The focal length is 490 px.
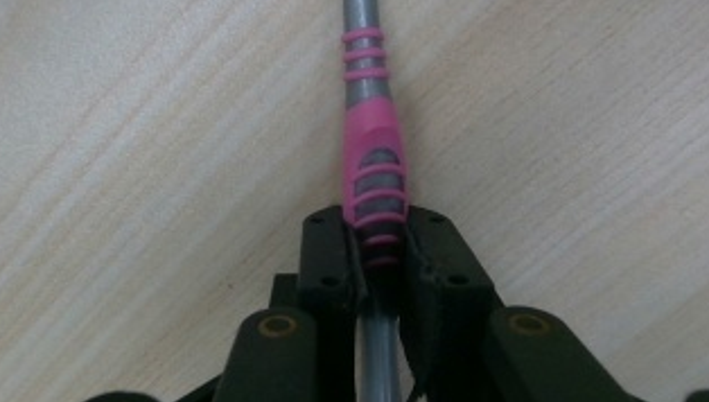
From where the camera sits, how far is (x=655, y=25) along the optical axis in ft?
0.329

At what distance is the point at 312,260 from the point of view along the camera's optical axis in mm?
76

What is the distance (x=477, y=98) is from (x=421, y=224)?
3.4 centimetres

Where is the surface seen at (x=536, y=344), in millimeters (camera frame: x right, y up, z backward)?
(24, -19, -65)

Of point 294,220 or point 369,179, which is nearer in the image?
point 369,179

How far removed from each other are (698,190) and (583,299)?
0.034 metres

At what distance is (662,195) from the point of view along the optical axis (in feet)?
0.363

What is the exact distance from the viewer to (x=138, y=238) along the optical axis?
0.355ft

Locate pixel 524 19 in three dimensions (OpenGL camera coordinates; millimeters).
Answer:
(34, 36, -99)

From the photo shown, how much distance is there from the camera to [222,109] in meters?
0.101

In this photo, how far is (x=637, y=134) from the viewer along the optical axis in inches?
4.20

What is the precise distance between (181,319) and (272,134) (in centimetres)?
5.0

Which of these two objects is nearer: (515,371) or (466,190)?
(515,371)

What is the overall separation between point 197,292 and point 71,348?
36 mm

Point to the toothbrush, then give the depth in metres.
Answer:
(373, 154), 0.083 metres

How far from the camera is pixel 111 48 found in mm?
97

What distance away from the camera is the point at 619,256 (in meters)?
0.114
